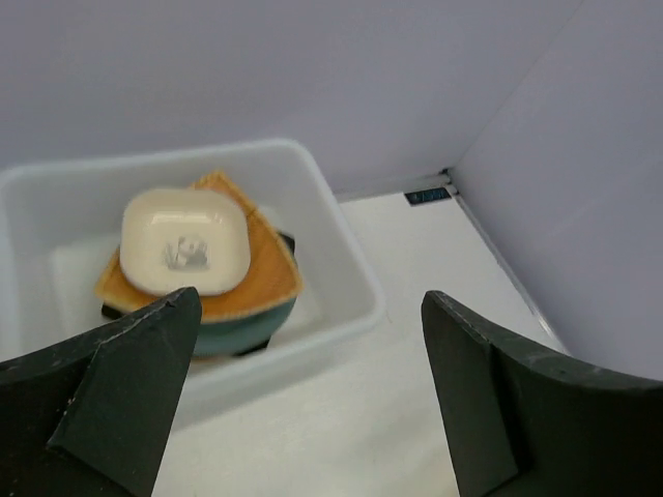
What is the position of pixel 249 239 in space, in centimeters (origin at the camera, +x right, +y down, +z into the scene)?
(-9.5, -1.6, 51.9)

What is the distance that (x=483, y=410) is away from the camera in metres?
0.09

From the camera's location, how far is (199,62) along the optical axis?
1.472 ft

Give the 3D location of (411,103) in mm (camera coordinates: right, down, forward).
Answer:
(142, -240, 651)

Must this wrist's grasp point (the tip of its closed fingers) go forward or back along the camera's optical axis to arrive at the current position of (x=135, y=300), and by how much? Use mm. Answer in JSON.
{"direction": "forward", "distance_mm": 287}

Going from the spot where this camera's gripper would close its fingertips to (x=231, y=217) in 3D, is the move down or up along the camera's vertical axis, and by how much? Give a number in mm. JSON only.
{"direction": "up", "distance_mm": 60}

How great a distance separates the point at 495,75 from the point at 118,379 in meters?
0.74

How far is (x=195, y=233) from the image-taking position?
0.50 meters

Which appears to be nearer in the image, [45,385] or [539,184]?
[45,385]

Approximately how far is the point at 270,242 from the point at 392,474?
1.080 ft

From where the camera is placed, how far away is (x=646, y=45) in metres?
0.55

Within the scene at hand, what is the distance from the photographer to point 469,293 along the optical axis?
70.2 centimetres

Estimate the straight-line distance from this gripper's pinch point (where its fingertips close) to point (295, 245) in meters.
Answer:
0.47

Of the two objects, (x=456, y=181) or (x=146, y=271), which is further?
(x=456, y=181)

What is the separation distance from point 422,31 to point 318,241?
31.3 centimetres

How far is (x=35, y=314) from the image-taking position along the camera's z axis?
0.44m

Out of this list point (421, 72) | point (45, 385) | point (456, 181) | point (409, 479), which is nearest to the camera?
point (45, 385)

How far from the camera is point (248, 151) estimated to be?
56.8 cm

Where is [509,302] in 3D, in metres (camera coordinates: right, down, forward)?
(0.328, 0.089, 0.716)

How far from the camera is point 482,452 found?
0.09 meters

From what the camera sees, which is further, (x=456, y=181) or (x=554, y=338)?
(x=456, y=181)

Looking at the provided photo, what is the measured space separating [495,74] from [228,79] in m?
0.45

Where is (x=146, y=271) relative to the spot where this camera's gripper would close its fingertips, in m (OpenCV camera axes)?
(-0.190, 0.005, 0.299)

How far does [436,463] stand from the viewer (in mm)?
530

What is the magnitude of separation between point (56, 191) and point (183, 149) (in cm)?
15.8

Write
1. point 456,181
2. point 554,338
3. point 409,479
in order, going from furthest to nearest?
1. point 456,181
2. point 554,338
3. point 409,479

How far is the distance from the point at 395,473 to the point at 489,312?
320mm
